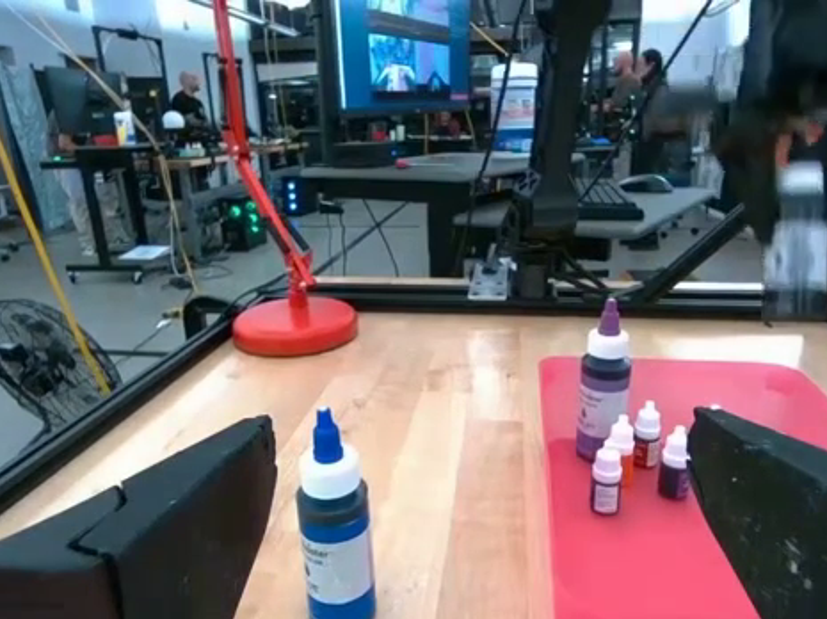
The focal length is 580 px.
I want to know how far the red tray at pixel (646, 586) is from the camera.
[A] 32 centimetres
[B] 20 centimetres
[A]
Please find the distance between the purple-topped bottle at pixel (603, 392) and the gripper's fingertips.
[A] 19 centimetres
[B] 32 centimetres
[C] 11 centimetres
[B]
Give the straight-line distance between the blue bottle at pixel (335, 490) and the tool tip.
[A] 36 centimetres
[B] 156 centimetres
[C] 75 centimetres
[D] 17 centimetres
[D]
In the image from the wrist camera, what shift lines the gripper up on the red tray at pixel (646, 586)?
[A] 11 centimetres right, 19 centimetres up
[B] 11 centimetres left, 19 centimetres up
[C] 11 centimetres left, 19 centimetres down
[D] 11 centimetres right, 19 centimetres down
[D]
